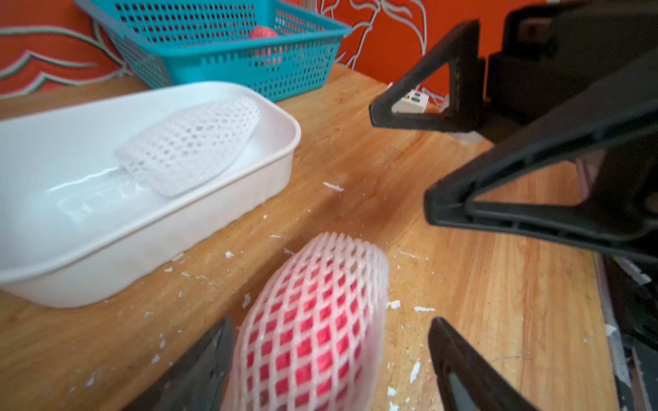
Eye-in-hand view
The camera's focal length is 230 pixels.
To aim the arm at the teal basket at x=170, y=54, jog it 16.5 cm left and 10.5 cm up.
Centering the tool tip on the white tray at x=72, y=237 calls for a sideways translation of 21.4 cm left.
Along the gripper's pointing direction, the teal basket lies ahead of the fingertips by 20.7 cm.
